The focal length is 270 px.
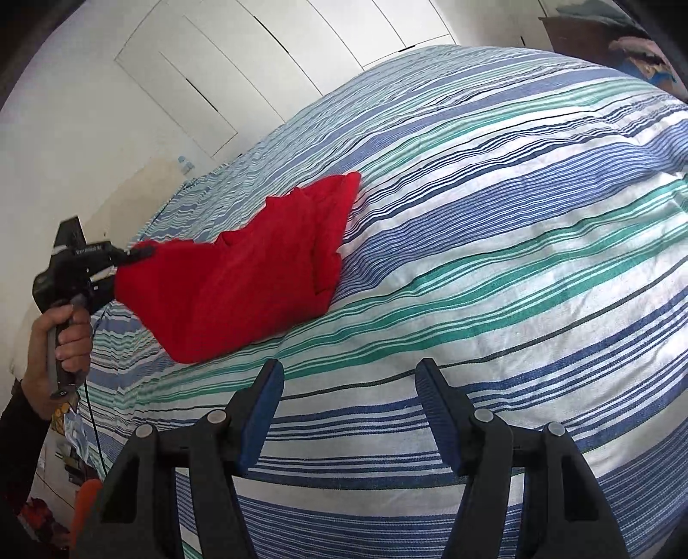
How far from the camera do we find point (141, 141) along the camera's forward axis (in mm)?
1288

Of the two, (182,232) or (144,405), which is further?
(182,232)

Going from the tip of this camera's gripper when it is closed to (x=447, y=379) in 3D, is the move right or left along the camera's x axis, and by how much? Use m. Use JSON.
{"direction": "right", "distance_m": 0.050}

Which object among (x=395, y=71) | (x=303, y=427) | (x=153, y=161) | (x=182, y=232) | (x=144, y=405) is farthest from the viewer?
(x=153, y=161)

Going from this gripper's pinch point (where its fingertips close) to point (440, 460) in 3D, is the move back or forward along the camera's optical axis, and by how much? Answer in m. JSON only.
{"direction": "back", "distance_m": 0.030}

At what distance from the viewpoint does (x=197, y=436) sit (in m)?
0.062

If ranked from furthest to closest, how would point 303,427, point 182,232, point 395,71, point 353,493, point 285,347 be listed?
point 182,232 → point 395,71 → point 285,347 → point 303,427 → point 353,493

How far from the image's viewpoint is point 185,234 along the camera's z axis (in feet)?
2.820

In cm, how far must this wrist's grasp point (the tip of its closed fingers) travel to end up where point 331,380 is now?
3.5

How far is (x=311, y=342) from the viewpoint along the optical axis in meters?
0.188

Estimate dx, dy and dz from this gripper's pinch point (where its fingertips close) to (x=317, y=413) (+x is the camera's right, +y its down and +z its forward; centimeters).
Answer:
(-1.9, 3.6, 2.1)

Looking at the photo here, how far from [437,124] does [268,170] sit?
0.500 m

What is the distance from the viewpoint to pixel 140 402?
1.144 ft

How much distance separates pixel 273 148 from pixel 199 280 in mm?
800

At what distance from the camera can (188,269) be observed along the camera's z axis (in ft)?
0.798

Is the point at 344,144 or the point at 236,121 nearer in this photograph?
the point at 344,144

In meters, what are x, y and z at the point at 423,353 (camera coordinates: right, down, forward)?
(0.042, 0.032, 0.136)

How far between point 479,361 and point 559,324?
0.151 ft

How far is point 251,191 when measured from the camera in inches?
23.90

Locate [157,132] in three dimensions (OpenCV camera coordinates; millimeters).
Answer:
(-1511, -1297, 1424)

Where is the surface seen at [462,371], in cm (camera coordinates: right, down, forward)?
(5.8, 3.8, 11.8)

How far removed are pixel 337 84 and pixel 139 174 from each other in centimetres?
146.5

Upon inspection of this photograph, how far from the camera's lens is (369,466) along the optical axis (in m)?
0.114

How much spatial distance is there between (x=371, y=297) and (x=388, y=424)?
0.285 ft

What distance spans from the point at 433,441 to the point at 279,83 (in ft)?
7.063

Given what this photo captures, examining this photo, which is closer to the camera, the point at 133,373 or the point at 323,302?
the point at 323,302

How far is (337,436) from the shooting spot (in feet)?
0.440
